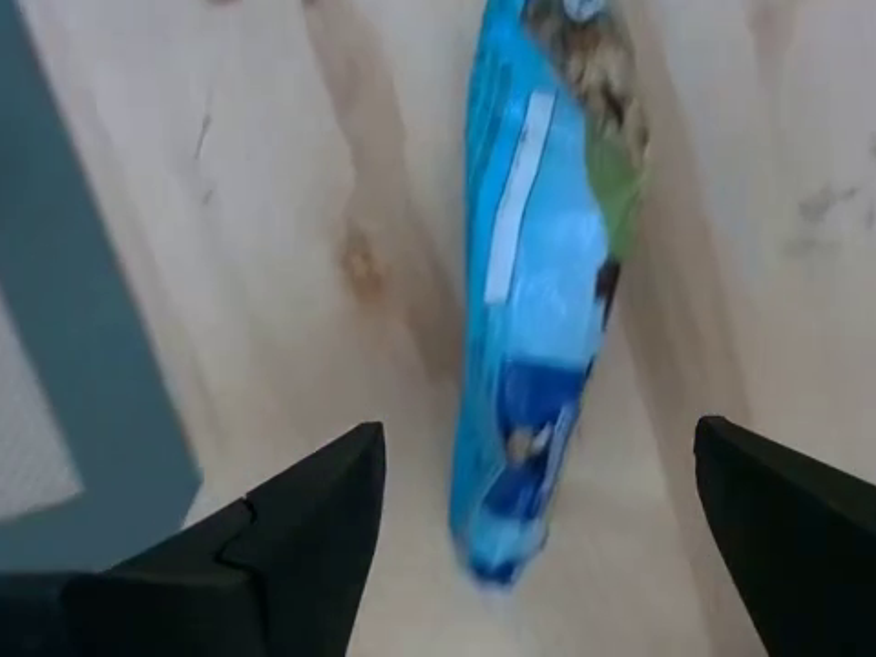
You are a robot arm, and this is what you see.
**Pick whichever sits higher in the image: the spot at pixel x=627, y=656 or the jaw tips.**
In the image, the jaw tips appear higher than the spot at pixel x=627, y=656.

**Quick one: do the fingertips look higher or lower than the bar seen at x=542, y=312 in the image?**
The fingertips are lower in the image.

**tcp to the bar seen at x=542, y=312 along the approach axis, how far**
That'd be 0.8 cm.

